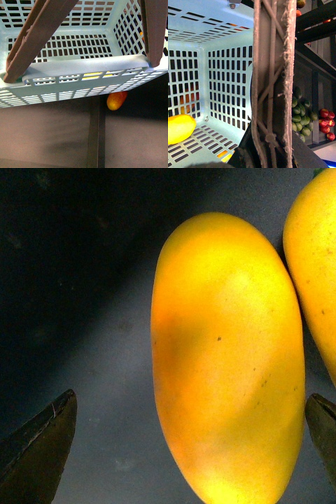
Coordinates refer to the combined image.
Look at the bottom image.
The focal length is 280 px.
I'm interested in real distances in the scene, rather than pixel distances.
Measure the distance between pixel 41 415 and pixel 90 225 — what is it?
0.297 feet

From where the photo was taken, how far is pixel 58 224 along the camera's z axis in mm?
134

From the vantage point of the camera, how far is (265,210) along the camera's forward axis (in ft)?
0.386

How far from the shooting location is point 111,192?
0.126 m

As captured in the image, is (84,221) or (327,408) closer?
(327,408)

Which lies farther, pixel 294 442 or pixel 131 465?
pixel 131 465

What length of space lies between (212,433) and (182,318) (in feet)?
0.123

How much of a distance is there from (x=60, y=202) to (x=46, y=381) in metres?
0.098

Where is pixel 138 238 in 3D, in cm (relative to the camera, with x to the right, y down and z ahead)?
(-1.4, -4.6, 13.1)

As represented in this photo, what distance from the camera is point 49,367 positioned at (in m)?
0.161

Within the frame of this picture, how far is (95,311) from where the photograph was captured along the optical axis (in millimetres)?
146

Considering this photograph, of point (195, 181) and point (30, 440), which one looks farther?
point (195, 181)

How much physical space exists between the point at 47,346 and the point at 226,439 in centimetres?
11.4

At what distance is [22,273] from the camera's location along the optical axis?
0.144 metres

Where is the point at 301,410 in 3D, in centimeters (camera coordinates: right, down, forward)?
(4.7, 2.6, 9.6)

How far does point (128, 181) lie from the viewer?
4.89 inches

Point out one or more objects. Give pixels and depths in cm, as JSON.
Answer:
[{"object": "dark table", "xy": [49, 273], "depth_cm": 14.2}, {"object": "mango", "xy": [228, 357], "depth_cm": 8.4}]

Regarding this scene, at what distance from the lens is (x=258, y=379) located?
85mm
